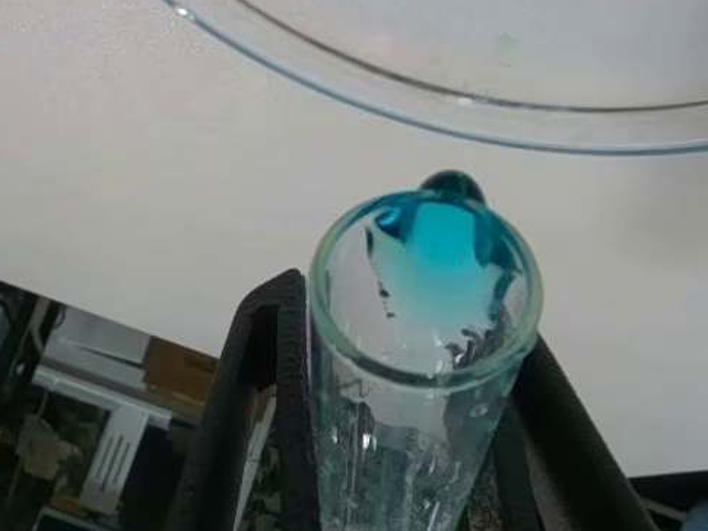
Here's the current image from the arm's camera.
Of the two, the point at column 171, row 283 and the point at column 98, row 305, which is closest to the camera?
=> point at column 171, row 283
How far is the point at column 40, row 209 beyond the point at column 402, row 115 as seen from the camera in inches? Number only.
=> 8.9
Quick one: depth of the point at column 102, row 398 in inches? Number only.
=> 109.6
What distance is the point at column 701, row 207 from the camera at in inches? Number only.
=> 7.8
